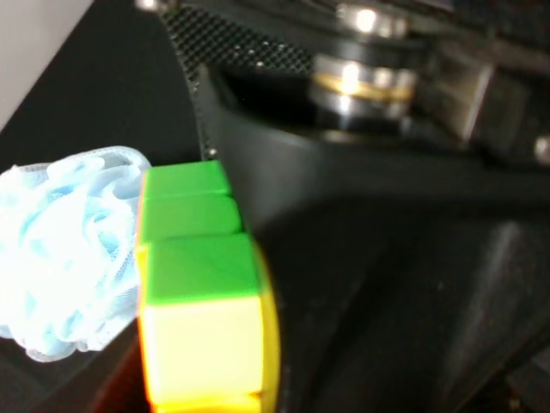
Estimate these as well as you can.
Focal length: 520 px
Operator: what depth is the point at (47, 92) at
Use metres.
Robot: 0.416 m
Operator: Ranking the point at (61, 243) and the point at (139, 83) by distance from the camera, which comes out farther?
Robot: the point at (139, 83)
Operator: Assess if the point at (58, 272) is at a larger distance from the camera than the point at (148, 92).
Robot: no
